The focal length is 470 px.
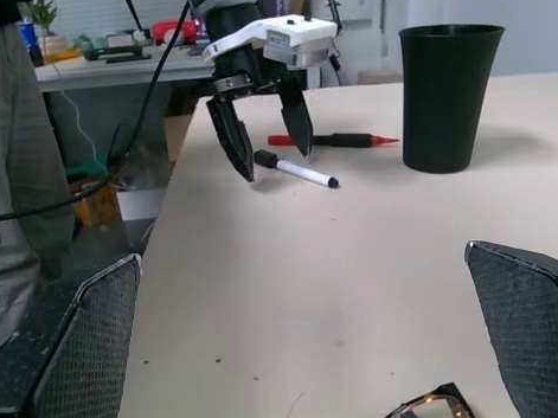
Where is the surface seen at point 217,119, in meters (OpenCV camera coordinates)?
(-0.052, -0.076, 0.399)

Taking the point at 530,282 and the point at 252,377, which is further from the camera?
the point at 252,377

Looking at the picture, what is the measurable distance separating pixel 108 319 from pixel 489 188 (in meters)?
0.373

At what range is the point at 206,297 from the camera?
0.272 m

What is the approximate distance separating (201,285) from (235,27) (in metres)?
0.243

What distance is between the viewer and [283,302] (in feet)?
0.871

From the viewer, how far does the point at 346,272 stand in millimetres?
289

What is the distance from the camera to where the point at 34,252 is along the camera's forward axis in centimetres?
108.5

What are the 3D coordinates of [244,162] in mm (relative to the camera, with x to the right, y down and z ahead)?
(-29, -39, 401)

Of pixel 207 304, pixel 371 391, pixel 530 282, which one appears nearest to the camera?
pixel 530 282

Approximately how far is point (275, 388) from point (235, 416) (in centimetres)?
2.3

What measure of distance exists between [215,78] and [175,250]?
0.157 meters

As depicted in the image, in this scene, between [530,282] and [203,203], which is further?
[203,203]

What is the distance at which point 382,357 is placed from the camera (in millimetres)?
223

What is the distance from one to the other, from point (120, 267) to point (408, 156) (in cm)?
38.0

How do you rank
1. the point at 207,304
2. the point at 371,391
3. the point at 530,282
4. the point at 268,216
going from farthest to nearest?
the point at 268,216 → the point at 207,304 → the point at 371,391 → the point at 530,282

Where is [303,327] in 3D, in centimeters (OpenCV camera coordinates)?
(1.4, 6.3, 24.6)

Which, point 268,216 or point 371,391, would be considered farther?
point 268,216

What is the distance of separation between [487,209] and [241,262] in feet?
0.625

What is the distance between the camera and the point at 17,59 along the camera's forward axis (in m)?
0.934

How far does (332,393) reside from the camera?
20.4cm

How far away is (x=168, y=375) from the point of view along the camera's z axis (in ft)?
0.716

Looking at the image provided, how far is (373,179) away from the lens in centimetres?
41.8
